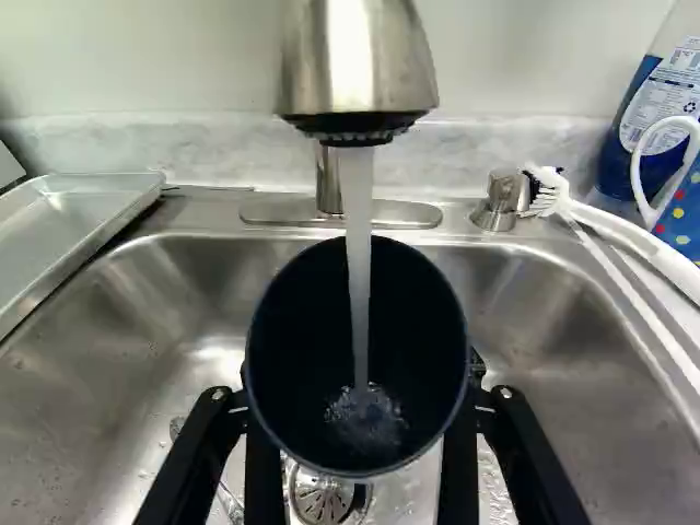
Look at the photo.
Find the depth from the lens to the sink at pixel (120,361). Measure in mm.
308 mm

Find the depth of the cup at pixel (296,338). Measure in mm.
140 mm

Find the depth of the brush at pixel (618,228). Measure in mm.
292 mm

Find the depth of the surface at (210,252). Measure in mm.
323 mm

